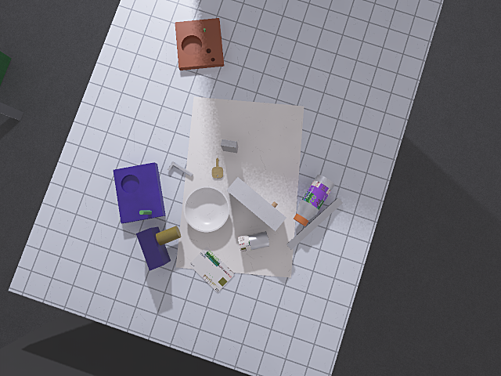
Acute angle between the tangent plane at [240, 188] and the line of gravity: 90 deg
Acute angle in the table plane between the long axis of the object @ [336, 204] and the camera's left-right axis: 42 deg
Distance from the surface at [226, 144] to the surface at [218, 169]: 7.1 cm
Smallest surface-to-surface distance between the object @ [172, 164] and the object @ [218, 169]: 4.1 cm
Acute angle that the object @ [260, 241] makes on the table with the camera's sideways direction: 12 deg
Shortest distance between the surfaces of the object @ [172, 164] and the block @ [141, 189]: 2.0 cm
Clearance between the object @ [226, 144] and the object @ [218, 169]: 1.9 cm
